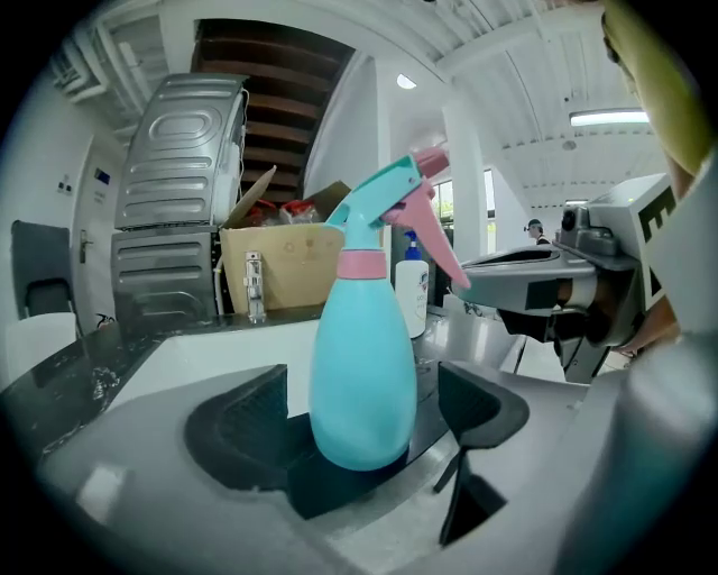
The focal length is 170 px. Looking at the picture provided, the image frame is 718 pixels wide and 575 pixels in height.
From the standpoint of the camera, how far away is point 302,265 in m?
0.496

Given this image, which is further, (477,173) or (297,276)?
(477,173)

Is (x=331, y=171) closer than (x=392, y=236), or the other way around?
(x=392, y=236)

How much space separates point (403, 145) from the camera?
4.083m

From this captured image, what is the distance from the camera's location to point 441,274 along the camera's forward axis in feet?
4.757

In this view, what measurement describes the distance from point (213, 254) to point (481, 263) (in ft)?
2.745

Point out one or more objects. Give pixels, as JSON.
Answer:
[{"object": "bottle", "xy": [365, 361]}]

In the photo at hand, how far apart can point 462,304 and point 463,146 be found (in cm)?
138.3

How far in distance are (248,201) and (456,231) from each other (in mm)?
1485

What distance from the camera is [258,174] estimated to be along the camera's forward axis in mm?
1494

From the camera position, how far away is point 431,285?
136.6 centimetres

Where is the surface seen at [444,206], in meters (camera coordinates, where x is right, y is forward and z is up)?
(3.682, 6.706, 3.552)

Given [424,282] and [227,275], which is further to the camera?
[227,275]

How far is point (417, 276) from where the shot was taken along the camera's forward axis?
0.292 meters

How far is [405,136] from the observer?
4.038 metres

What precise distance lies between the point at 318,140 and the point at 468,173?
5.560 feet

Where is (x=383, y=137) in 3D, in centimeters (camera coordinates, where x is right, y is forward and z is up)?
(12.7, 83.1, 90.1)

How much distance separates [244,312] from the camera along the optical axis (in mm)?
442
